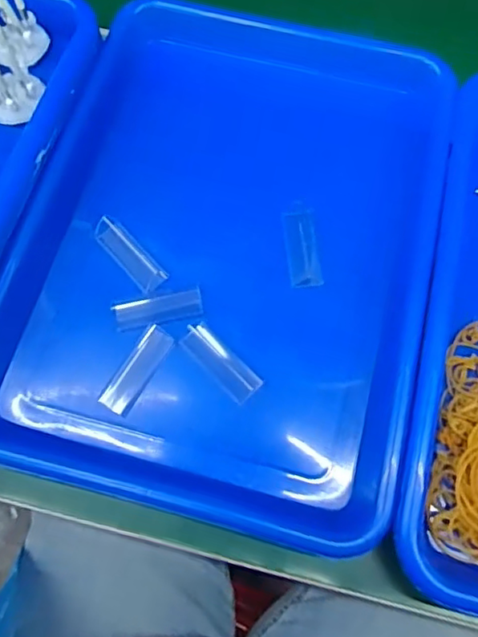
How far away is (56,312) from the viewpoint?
345mm

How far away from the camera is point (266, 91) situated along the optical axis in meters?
0.401

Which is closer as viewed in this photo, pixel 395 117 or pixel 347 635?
pixel 395 117

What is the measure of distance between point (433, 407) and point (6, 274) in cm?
25.3

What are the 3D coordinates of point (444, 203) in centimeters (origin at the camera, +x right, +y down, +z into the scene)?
(12.8, -7.2, 34.0)

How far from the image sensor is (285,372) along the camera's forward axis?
340 millimetres

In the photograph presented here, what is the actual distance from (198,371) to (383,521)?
12.9cm

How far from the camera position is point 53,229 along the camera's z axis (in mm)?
352

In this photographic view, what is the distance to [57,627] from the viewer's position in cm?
42.0

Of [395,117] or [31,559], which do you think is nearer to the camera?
[395,117]

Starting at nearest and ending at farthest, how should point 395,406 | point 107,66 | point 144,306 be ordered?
point 395,406 → point 144,306 → point 107,66

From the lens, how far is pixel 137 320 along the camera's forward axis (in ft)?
1.125

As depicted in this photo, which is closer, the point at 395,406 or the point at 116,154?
the point at 395,406

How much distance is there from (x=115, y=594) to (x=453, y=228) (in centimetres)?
35.9

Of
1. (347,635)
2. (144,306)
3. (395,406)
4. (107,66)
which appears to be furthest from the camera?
(347,635)

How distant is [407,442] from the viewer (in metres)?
0.300

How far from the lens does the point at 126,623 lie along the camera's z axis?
0.434m

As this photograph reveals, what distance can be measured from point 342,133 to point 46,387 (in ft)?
0.843

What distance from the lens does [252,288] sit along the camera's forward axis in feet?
1.151

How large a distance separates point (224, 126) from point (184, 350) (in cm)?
16.8

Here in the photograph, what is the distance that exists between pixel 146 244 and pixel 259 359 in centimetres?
10.4

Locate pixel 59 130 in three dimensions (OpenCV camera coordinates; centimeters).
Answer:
(-11.5, -12.1, 35.2)

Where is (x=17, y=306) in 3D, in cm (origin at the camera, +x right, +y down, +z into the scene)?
(-13.1, -0.9, 33.5)
